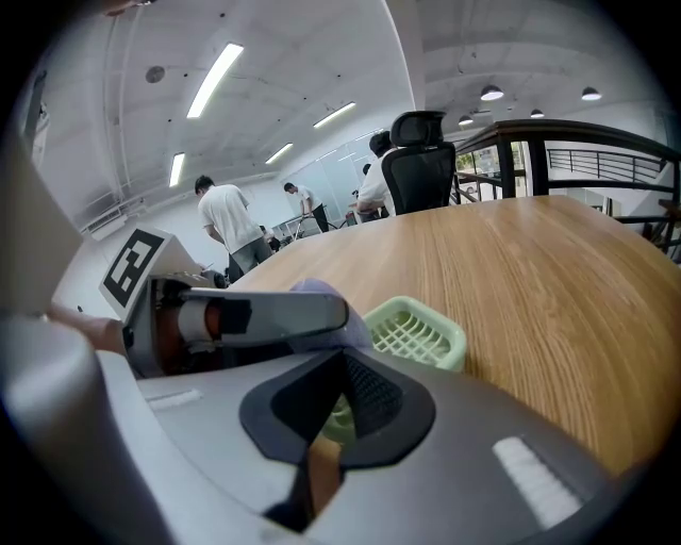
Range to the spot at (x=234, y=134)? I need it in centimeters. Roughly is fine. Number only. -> 294
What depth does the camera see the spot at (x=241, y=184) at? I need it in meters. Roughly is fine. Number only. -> 4.53
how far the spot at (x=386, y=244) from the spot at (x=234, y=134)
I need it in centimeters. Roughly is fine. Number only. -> 518
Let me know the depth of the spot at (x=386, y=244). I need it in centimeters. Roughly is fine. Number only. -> 36
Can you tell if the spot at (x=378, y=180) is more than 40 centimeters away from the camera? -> yes
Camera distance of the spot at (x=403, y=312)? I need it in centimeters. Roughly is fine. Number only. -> 15
